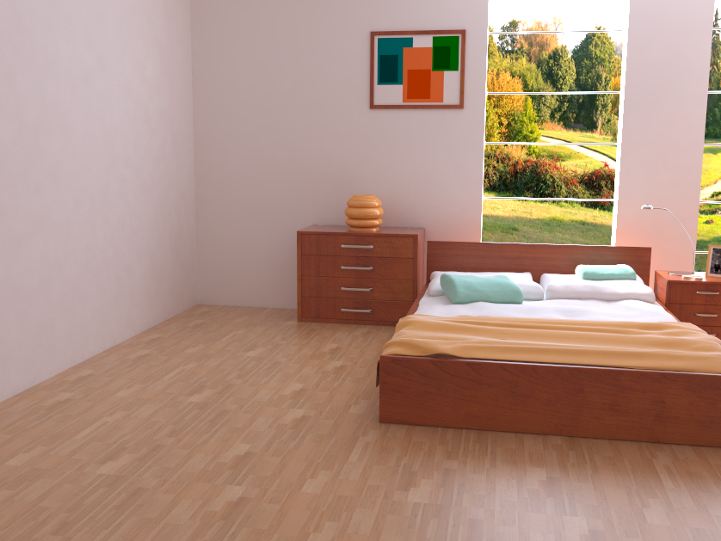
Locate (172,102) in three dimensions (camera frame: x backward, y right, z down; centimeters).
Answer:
(-518, -128, -114)

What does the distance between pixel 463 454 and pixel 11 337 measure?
215 centimetres

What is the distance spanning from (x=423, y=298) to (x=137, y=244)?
181 centimetres

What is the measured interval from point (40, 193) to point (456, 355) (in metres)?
2.17

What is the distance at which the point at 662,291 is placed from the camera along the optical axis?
14.9ft

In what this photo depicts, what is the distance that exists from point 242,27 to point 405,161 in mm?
1492

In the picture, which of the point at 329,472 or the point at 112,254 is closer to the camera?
the point at 329,472

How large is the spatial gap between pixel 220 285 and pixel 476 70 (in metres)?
2.39

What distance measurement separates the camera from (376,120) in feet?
17.4

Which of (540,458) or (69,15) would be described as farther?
(69,15)

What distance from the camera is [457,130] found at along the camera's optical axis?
17.1ft

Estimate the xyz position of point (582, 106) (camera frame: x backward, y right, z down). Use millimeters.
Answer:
(-7005, 2034, -1509)

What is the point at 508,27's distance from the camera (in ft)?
22.9

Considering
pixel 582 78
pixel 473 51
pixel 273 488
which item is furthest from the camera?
pixel 582 78

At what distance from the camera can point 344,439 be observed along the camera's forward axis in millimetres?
3087

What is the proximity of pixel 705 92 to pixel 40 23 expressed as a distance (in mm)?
3942

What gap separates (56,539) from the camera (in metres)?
2.28

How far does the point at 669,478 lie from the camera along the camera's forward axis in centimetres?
274

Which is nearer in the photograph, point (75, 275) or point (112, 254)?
point (75, 275)

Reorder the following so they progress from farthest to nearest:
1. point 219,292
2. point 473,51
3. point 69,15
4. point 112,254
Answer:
point 219,292, point 473,51, point 112,254, point 69,15

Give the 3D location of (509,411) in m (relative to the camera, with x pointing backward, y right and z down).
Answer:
(-3.16, 0.62, 0.58)

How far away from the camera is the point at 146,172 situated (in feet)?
15.9

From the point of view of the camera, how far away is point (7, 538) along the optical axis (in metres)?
2.28
